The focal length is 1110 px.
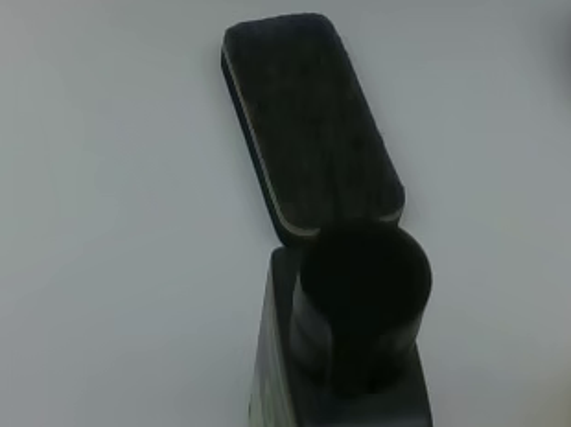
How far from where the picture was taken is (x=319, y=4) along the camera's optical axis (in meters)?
0.52

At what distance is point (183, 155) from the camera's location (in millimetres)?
458

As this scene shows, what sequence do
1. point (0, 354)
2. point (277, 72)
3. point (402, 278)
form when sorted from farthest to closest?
point (277, 72), point (0, 354), point (402, 278)

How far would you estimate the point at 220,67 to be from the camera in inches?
19.22

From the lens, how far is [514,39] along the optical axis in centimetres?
51.3

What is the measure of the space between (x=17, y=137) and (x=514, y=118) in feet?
0.69

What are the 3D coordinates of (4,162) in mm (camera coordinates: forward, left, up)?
(448, 114, 21)

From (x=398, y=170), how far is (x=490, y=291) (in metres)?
0.07

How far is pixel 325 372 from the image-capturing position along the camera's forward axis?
0.902ft

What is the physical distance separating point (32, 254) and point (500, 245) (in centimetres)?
18.3

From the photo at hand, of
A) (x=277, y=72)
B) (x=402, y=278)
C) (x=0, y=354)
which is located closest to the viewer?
(x=402, y=278)

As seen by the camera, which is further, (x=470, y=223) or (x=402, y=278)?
(x=470, y=223)

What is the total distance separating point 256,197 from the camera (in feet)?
1.47

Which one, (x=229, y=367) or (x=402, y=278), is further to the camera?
(x=229, y=367)

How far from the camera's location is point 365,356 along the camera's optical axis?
26.3 centimetres

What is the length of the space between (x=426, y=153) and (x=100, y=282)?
14.7 centimetres

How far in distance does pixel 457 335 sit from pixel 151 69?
17.6cm

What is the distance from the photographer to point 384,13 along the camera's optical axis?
0.52 metres

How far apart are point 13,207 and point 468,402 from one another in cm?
18.9

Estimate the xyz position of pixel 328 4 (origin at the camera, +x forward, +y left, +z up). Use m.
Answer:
(0.516, -0.020, 0.097)

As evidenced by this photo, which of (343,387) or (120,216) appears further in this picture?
(120,216)

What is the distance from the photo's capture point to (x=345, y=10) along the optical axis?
1.689ft

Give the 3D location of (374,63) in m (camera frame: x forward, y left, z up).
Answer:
(0.497, -0.040, 0.067)
